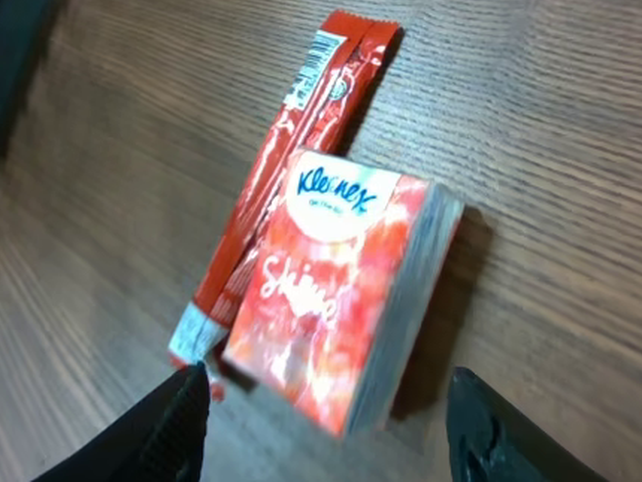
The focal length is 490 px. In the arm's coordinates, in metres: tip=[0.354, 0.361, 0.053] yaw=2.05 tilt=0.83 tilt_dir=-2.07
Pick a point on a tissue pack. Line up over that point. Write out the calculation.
Tissue pack: pixel (339, 296)
Going straight down, the gripper lands at: (434, 366)
Offset right in the image: about -0.015 m
Offset up in the image: about 0.020 m
Image right, in the arm's axes = (cos(yaw), sin(yaw)) = (cos(2.05), sin(2.05)) = (-0.461, 0.887)
Image up, in the arm's axes = (-sin(yaw), cos(yaw)) = (-0.887, -0.461)
Move = offset right * image right + offset up * image up = -0.015 * (-0.461, 0.887) + 0.020 * (-0.887, -0.461) = (-0.011, -0.023) m
Target = tip + move = (0.354, 0.361) + (-0.011, -0.023) = (0.343, 0.338) m
Length of the move = sqrt((-0.011)^2 + (-0.023)^2) = 0.025 m
Lined up already (within 0.02 m)? 0.025 >= 0.02, so no
